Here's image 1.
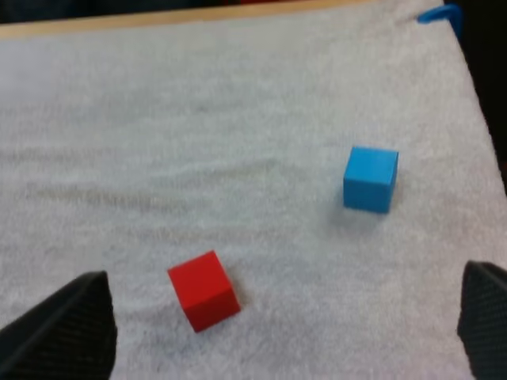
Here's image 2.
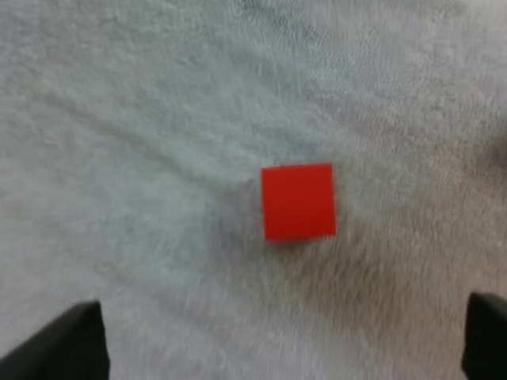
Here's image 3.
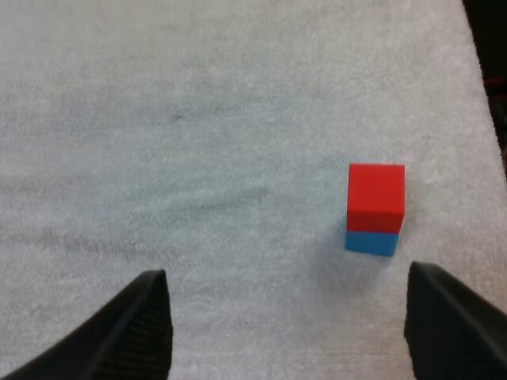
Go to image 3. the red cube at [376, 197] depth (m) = 0.34
